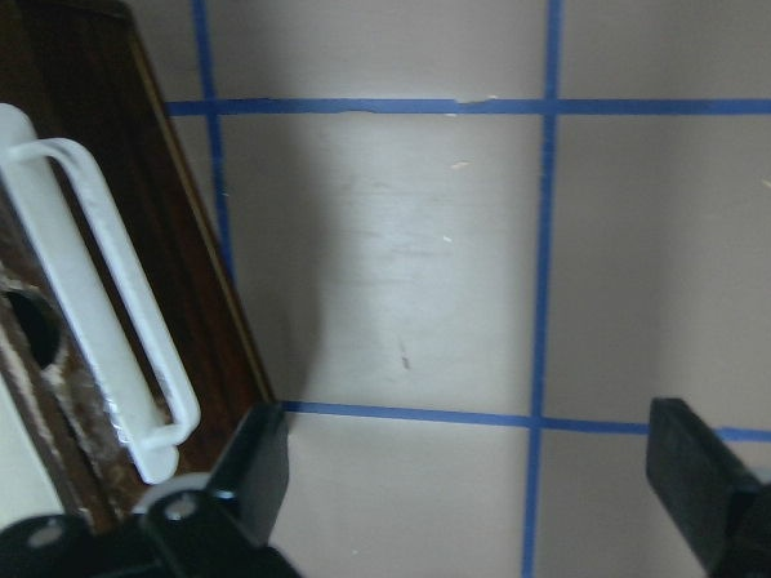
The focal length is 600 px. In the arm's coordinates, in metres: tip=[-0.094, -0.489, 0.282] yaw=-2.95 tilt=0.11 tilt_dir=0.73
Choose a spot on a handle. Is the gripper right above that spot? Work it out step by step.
Handle: at (32, 187)
Where the gripper would land: (486, 218)
Error right in the picture ≈ -0.209 m
Error up in the picture ≈ 0.044 m
Picture right, in the arm's axes = (cos(yaw), sin(yaw)) = (cos(-2.95), sin(-2.95)) = (-0.982, -0.190)
Picture up, in the arm's axes = (-sin(yaw), cos(yaw)) = (0.190, -0.982)
Move = error right × picture right + error up × picture up = -0.209 × (-0.982, -0.190) + 0.044 × (0.190, -0.982) = (0.214, -0.003) m
Target = tip + move = (-0.094, -0.489) + (0.214, -0.003) = (0.120, -0.492) m
Length of the move = √(0.214² + (-0.003)²) = 0.214 m
Lined up (within 0.02 m)? 0.214 ≥ 0.02, so no
